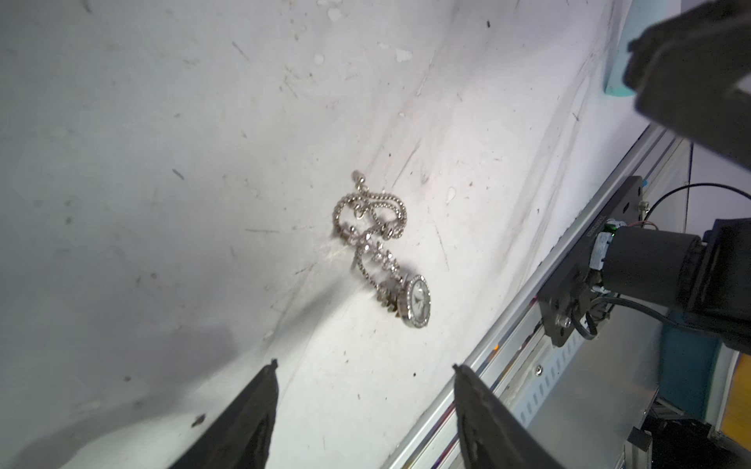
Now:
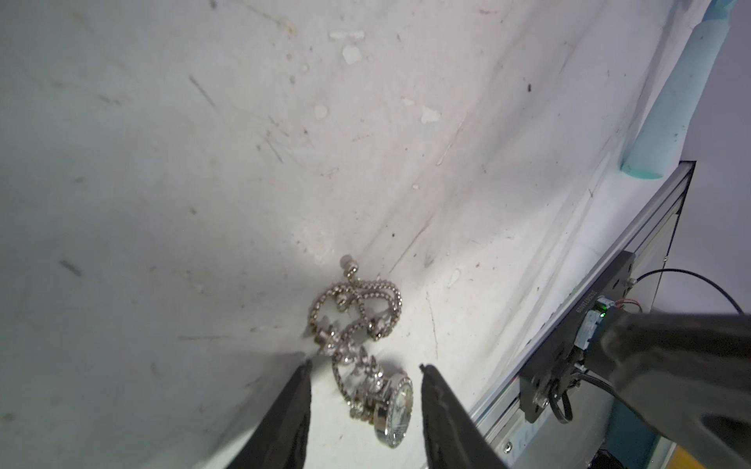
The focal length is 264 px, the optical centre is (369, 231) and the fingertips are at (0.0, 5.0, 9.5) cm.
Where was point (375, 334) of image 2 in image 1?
[387, 234]
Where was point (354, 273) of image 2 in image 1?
[363, 183]
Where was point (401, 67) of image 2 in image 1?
[374, 19]
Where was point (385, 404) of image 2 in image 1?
[405, 295]
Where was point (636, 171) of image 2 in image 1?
[620, 90]
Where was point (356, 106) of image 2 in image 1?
[344, 53]
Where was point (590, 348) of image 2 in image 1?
[606, 267]
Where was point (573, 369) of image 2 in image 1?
[592, 292]
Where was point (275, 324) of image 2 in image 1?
[310, 225]
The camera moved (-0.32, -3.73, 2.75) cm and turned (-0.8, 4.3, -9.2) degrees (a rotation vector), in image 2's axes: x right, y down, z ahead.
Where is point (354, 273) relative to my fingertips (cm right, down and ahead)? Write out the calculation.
Same point in image 1: (363, 183)
Lens distortion: small
Corrected for the turn = (363, 183) rotated by (0.8, -4.3, 9.2) degrees = (351, 177)
Shift in y = 177 − 273 = -96 px
Pixels from centre = 177 − 231 = -54 px
Depth = (focal length × move down − pixels from centre × move ahead) ÷ shift = (264 × (-3.73) − (-54) × 2.75) ÷ (-96) = (-984.72 − (-148.5)) ÷ (-96) = -836.22 ÷ (-96) = 8.7 cm
Right of the camera = (x − centre x) × depth ÷ focal length = (354 − 369) × 8.7 ÷ 264 = -0.5 cm
Down from the camera = (y − centre y) × depth ÷ focal length = (273 − 231) × 8.7 ÷ 264 = 1.4 cm
Offset = (right, down, depth) − fingertips = (-0.5, 1.4, 8.7) − (0.0, 5.0, 9.5) = (-0.5, -3.6, -0.8) cm
Between the fingers? no
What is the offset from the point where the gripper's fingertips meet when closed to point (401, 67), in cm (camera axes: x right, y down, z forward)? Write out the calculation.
Same point in image 1: (374, 19)
Lens distortion: small, but non-square pixels can throw off triangulation
Depth ≈ 8.7 cm
Right of the camera ≈ 1.1 cm
Down from the camera ≈ -5.1 cm
Offset = (right, down, depth) − fingertips = (1.1, -5.1, 8.7) − (0.0, 5.0, 9.5) = (1.1, -10.1, -0.8) cm
Between the fingers? no
